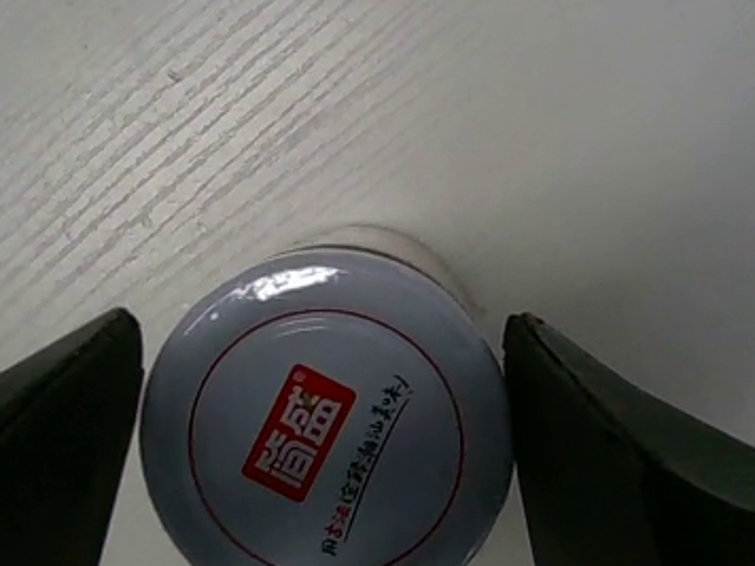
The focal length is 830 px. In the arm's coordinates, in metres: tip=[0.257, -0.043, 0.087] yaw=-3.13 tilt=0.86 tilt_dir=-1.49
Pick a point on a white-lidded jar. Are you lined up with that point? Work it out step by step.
White-lidded jar: at (325, 437)
Where the gripper would land, going straight down: (321, 331)
Error right in the picture ≈ 0.004 m
Error up in the picture ≈ -0.013 m
Picture right, in the arm's axes = (cos(yaw), sin(yaw)) = (cos(-3.13), sin(-3.13)) = (-1.000, -0.012)
Picture up, in the arm's axes = (-sin(yaw), cos(yaw)) = (0.012, -1.000)
Move = error right × picture right + error up × picture up = 0.004 × (-1.000, -0.012) + (-0.013) × (0.012, -1.000) = (-0.004, 0.013) m
Target = tip + move = (0.257, -0.043) + (-0.004, 0.013) = (0.253, -0.030) m
Length of the move = √((-0.004)² + 0.013²) = 0.014 m
Lined up (within 0.02 m)? 0.014 < 0.02, so yes
